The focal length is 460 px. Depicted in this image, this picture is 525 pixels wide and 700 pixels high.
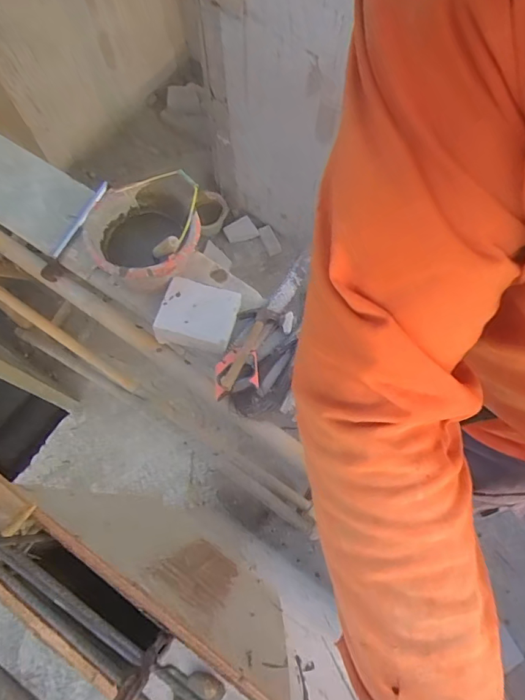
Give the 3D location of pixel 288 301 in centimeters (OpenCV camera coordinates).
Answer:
(7.6, -14.1, 132.3)

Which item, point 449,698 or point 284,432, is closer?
point 449,698

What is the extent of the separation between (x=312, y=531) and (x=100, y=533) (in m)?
0.899

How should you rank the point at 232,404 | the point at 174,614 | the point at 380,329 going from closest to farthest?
the point at 380,329 < the point at 174,614 < the point at 232,404

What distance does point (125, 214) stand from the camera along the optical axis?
129.8cm

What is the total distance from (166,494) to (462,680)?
2.678m

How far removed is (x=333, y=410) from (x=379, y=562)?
72 mm

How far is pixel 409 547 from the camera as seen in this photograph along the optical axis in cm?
20.5

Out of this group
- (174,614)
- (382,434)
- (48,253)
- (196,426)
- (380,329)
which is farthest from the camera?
(196,426)

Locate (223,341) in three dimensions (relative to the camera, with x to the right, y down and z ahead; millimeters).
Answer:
(-105, -24, 1233)

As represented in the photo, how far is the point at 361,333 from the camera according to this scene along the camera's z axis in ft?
0.639

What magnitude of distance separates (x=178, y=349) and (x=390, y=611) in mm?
1131

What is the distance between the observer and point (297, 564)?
2.472 metres

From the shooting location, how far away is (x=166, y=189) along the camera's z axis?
1290 mm

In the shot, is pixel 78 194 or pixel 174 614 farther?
pixel 78 194

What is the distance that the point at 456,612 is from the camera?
0.202 metres

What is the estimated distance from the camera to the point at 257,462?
2130 mm

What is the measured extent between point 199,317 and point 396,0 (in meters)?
1.127

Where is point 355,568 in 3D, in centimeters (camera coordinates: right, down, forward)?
(4.4, 10.5, 21.9)

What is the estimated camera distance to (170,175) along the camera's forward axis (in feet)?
4.112

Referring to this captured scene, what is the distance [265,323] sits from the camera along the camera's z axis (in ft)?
4.203

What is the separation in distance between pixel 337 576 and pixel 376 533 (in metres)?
0.036

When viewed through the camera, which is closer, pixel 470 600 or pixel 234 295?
pixel 470 600
